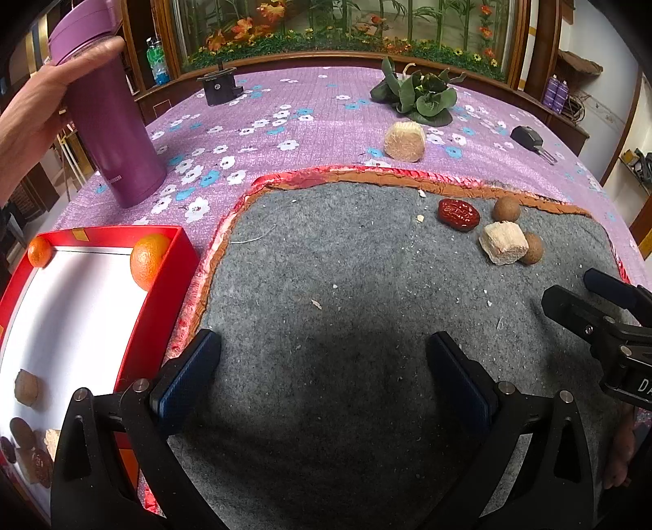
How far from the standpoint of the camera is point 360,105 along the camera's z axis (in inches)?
12.04

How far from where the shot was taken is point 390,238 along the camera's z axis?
0.479 feet

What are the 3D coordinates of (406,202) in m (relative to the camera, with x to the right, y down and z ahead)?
(0.057, -0.044, 0.161)

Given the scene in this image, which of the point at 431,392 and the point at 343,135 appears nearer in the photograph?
the point at 431,392

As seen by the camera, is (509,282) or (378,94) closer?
(509,282)

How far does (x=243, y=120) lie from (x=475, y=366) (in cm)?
35.1

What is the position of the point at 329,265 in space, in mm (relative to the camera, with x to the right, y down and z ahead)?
(3, -1, 136)

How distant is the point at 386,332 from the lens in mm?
114

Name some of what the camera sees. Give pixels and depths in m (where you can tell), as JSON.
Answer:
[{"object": "purple flask", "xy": [110, 122]}, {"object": "walnut", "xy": [27, 387]}, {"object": "pale block", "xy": [503, 243], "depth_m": 0.119}]

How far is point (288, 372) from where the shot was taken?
0.339ft

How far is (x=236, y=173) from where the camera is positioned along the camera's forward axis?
0.661 ft

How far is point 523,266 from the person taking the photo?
0.134 m

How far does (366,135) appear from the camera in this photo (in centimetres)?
23.8

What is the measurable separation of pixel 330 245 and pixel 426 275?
57 mm

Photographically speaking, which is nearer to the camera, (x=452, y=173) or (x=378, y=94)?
(x=452, y=173)

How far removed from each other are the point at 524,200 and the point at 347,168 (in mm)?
163

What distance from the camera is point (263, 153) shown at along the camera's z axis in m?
0.218

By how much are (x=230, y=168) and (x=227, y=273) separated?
0.413 ft
